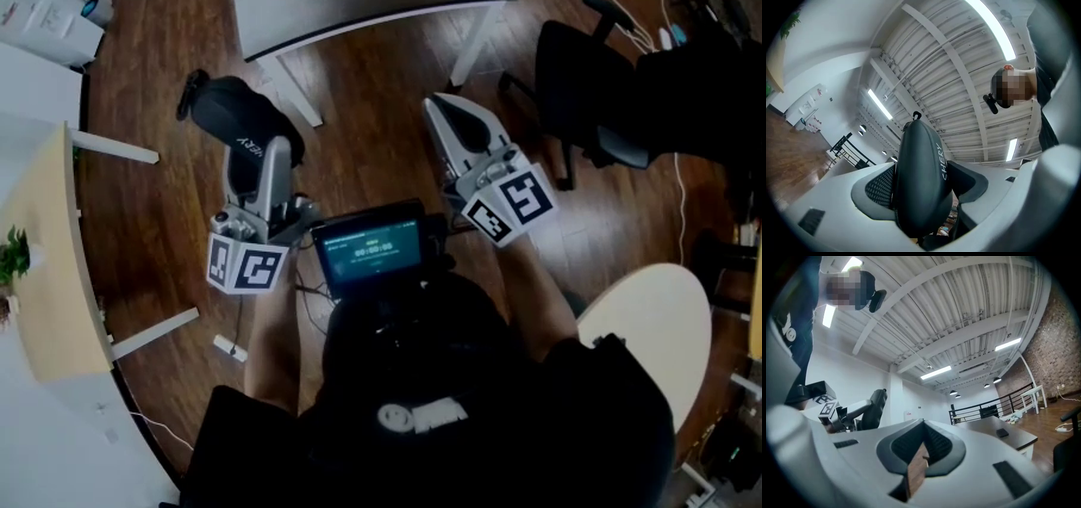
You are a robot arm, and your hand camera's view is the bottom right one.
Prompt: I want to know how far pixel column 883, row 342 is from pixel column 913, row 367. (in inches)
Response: ~66.4 inches

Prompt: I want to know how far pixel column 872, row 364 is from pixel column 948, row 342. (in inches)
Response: ~101.0 inches

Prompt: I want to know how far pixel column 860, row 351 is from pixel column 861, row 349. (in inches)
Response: ~3.4 inches

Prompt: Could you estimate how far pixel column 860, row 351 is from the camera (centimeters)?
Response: ~189.4 centimeters

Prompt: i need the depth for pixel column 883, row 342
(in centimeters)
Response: ~195.1 centimeters

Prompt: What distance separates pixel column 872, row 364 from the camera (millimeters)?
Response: ~2212 millimeters

